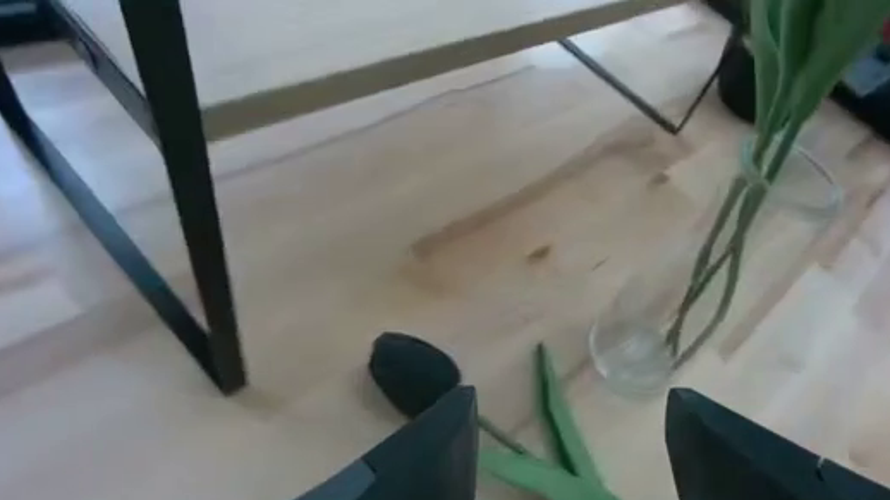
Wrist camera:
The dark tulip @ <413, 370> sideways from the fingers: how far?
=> Approximately 0.064 m left.
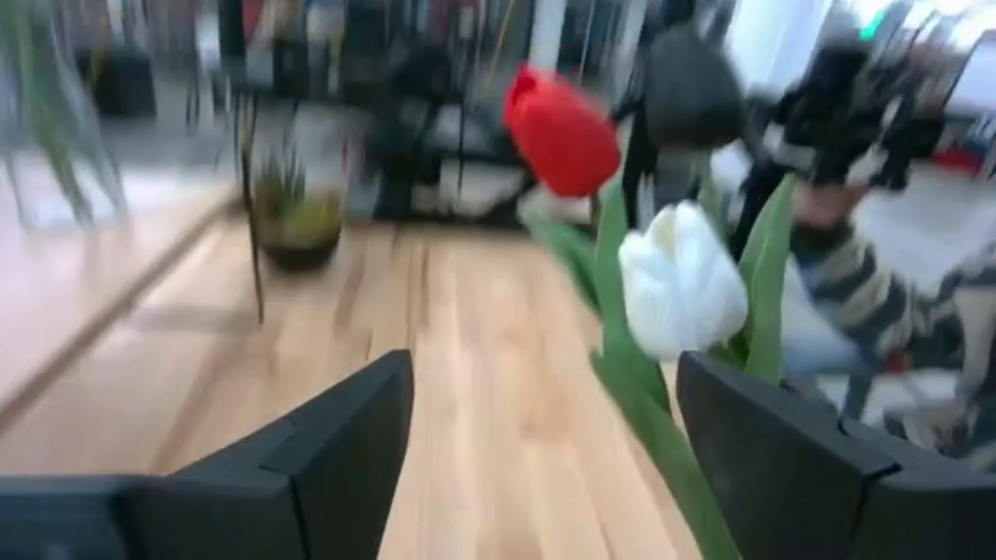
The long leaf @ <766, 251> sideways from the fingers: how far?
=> Approximately 0.072 m right.
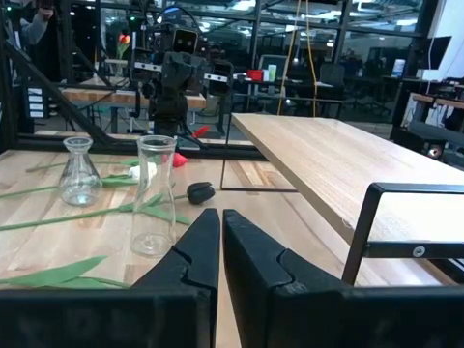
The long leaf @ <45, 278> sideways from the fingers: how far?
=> Approximately 0.175 m left.
